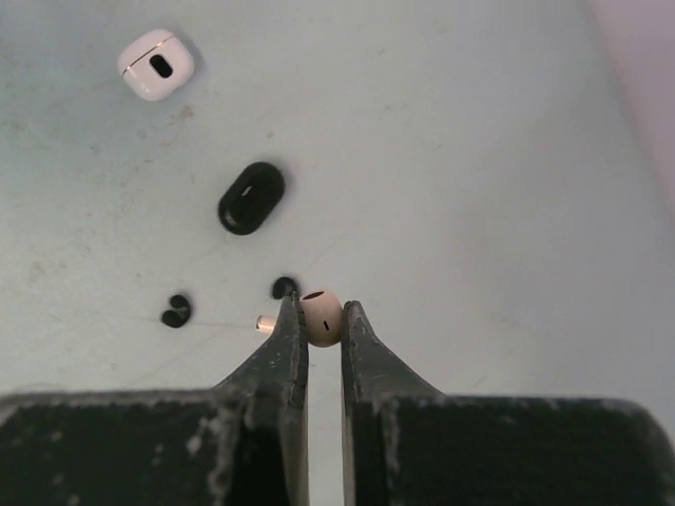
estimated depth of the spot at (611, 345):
51.8 centimetres
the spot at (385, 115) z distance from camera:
42.9 centimetres
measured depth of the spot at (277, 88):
39.8 centimetres
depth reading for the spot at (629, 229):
52.3 centimetres
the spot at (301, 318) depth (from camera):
12.3 centimetres
